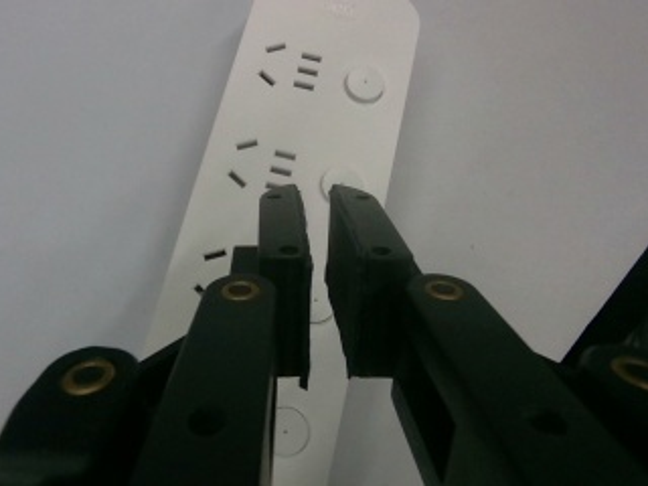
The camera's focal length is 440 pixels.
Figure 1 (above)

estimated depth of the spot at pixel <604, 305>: 0.194 meters
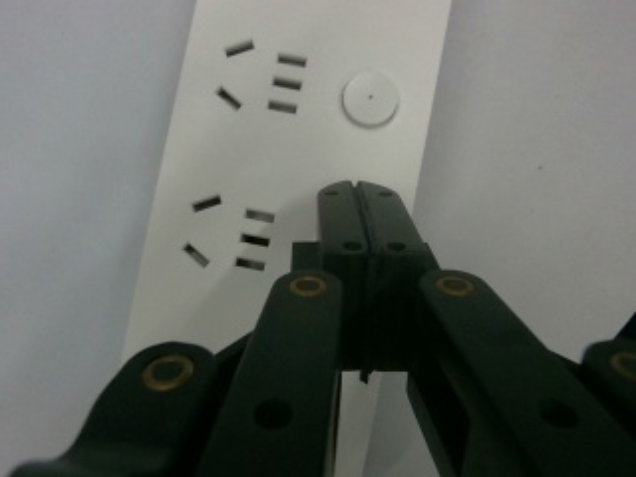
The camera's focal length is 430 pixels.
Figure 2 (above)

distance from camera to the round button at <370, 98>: 0.118 meters
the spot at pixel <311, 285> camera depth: 0.076 meters
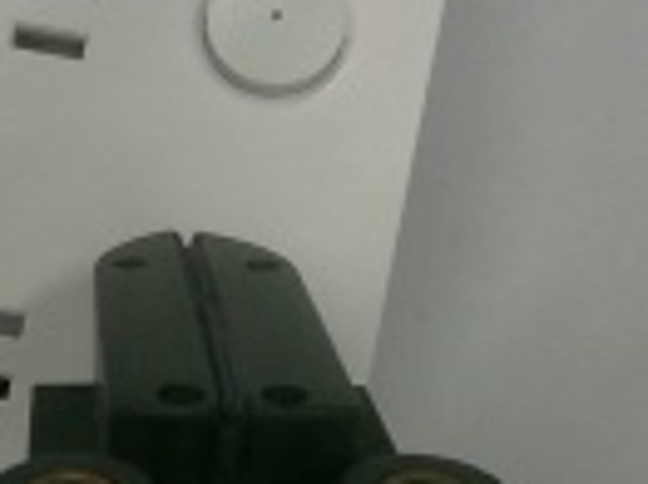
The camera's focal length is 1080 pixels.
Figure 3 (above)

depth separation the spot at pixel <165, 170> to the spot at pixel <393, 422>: 0.027 meters
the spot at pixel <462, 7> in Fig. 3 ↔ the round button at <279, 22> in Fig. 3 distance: 0.043 meters
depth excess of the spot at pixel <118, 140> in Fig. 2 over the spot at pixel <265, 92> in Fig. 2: 0.029 meters
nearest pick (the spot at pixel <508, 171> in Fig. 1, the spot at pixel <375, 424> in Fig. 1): the spot at pixel <375, 424> in Fig. 1
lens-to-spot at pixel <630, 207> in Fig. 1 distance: 0.207 meters
